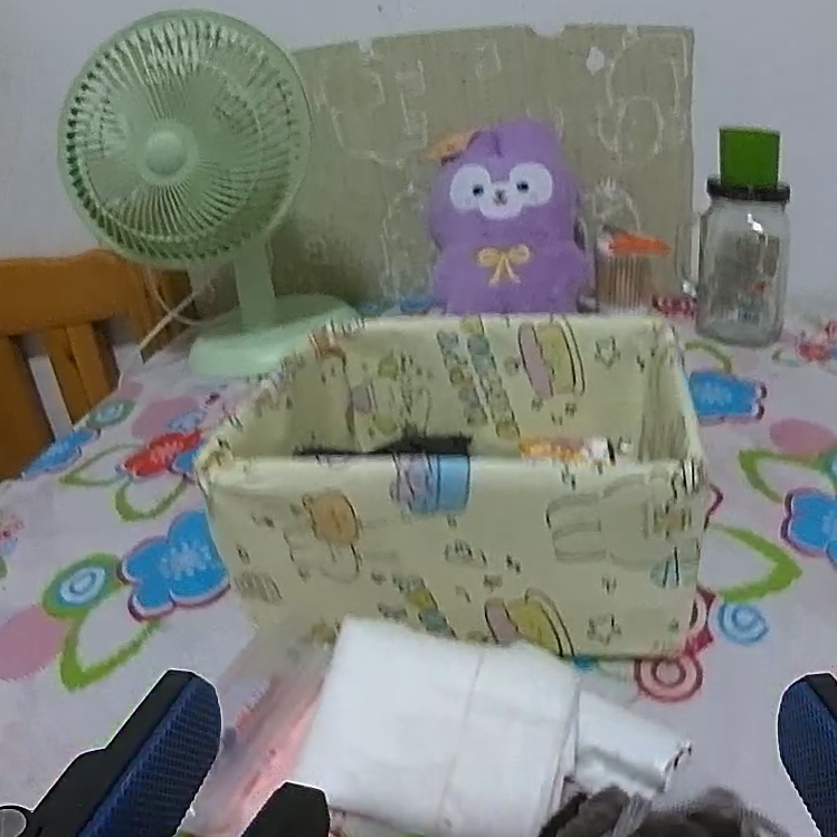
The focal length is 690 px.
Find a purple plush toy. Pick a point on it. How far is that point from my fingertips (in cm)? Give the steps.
Where the fingertips would meet: pixel (503, 673), depth ~ 12.9 cm
Purple plush toy: pixel (505, 200), depth ~ 55.9 cm
Ahead = object depth - fingertip depth = 55.9 - 12.9 = 43.0 cm
Right of the fingertips ~ 0.6 cm
Down from the fingertips ~ -28.0 cm
Straight-line distance = sqrt(ahead**2 + right**2 + down**2) = sqrt(43.0**2 + 0.6**2 + (-28.0)**2) = 51.3 cm
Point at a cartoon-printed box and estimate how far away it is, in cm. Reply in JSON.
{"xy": [573, 558], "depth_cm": 24.9}
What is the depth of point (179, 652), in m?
0.30
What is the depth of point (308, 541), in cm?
26.0
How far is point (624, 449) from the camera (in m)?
0.38
